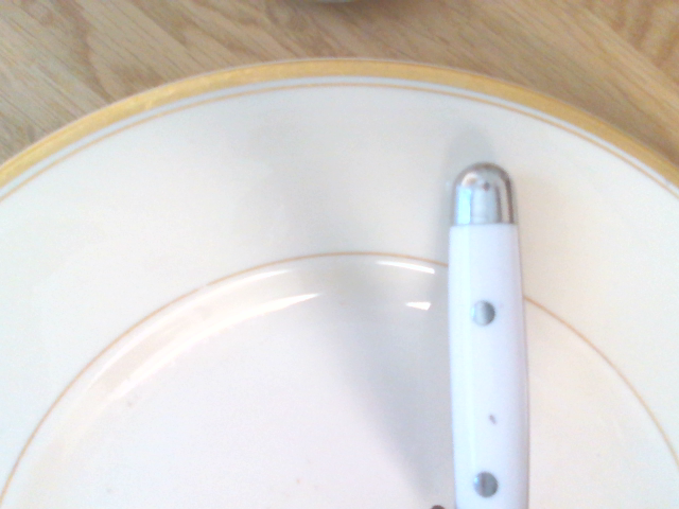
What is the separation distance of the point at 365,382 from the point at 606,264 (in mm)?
65

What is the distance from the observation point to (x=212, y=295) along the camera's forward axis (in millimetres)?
157

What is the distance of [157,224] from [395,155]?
5.8 centimetres

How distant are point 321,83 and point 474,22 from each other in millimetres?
54

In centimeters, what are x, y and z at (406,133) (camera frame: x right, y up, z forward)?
(1.5, 2.7, 15.0)

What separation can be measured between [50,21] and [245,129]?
63mm

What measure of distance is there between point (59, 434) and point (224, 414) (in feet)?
0.125

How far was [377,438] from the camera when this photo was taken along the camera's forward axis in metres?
0.160

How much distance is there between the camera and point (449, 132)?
150mm

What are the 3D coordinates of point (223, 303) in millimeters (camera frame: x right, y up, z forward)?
(-29, -14, 157)

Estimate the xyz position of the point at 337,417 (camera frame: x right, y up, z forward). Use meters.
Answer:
(-0.001, -0.042, 0.159)

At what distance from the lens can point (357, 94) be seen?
147mm

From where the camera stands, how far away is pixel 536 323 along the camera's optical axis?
0.159 meters

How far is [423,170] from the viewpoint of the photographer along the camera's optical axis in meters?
0.152

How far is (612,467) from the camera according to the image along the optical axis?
15.9 centimetres

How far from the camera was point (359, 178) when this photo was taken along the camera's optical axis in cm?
15.2

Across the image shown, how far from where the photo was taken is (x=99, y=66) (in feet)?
0.545

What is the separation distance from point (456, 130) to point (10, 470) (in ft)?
0.426
